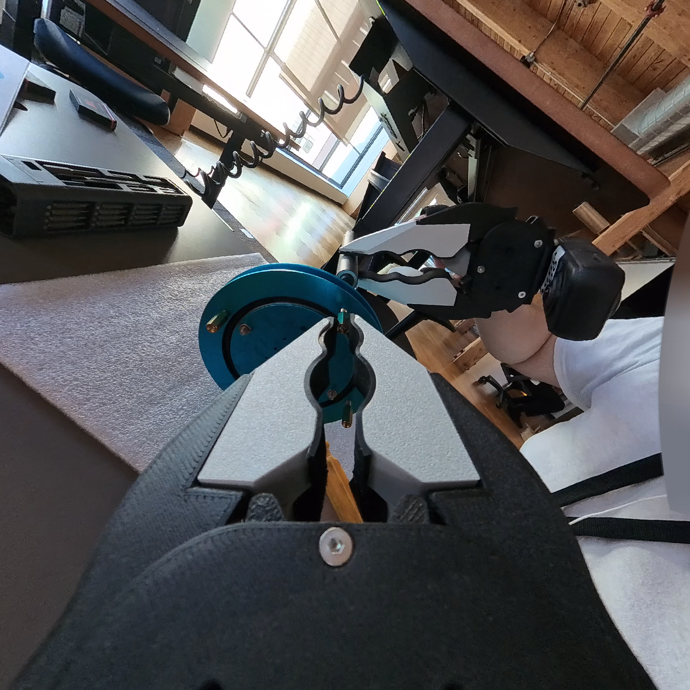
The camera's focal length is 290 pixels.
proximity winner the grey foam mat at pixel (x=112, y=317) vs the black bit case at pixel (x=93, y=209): the grey foam mat
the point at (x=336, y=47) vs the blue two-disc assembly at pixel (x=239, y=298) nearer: the blue two-disc assembly at pixel (x=239, y=298)
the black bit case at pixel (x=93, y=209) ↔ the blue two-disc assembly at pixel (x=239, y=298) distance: 176 millimetres
